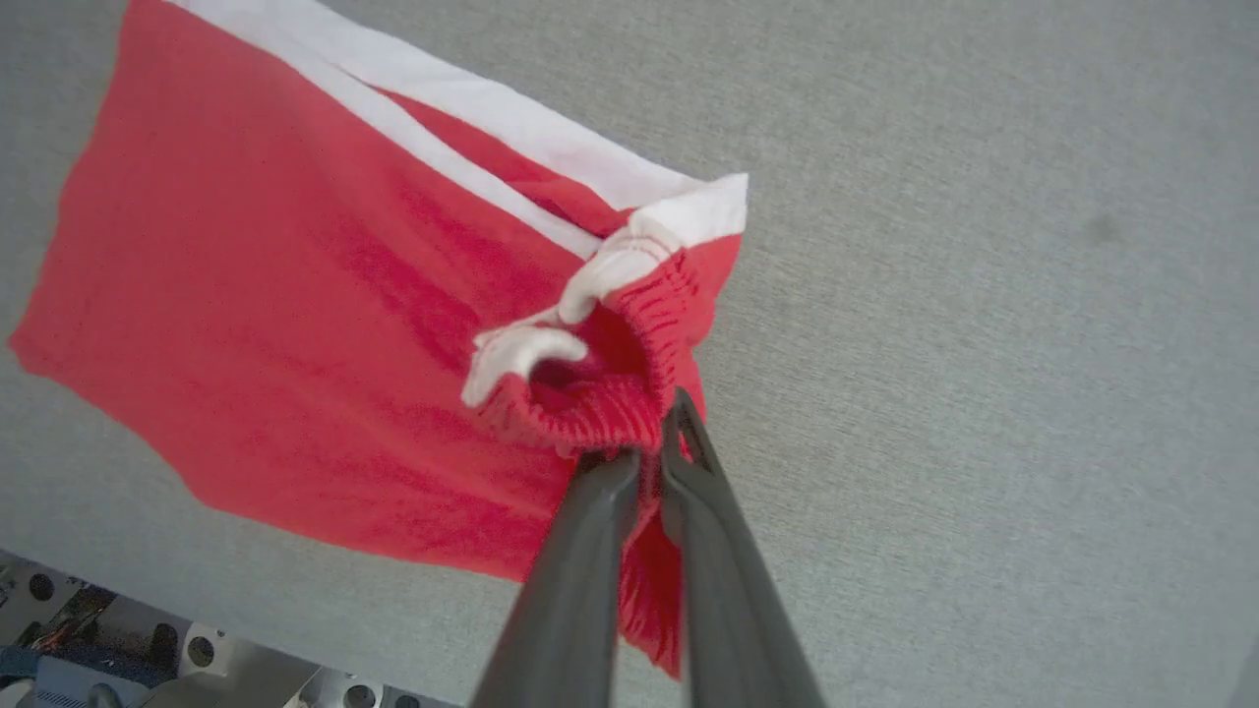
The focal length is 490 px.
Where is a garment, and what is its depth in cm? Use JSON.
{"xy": [378, 288], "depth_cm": 16.8}
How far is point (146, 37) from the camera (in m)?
0.165
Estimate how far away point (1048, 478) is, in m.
0.195
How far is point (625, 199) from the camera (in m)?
0.174
